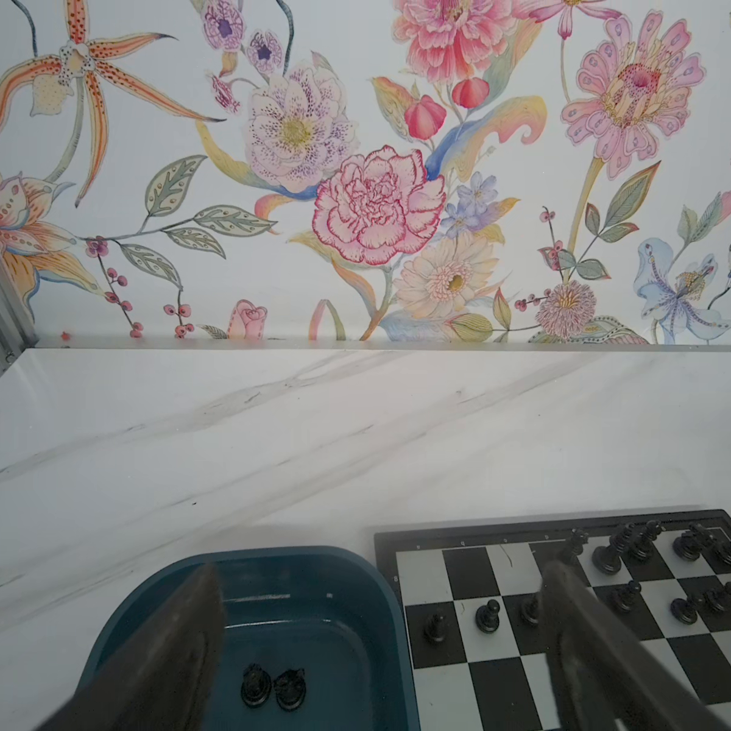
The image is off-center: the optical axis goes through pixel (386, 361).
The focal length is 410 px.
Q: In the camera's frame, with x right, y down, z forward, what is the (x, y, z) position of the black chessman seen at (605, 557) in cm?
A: (17.2, 14.5, 31.6)
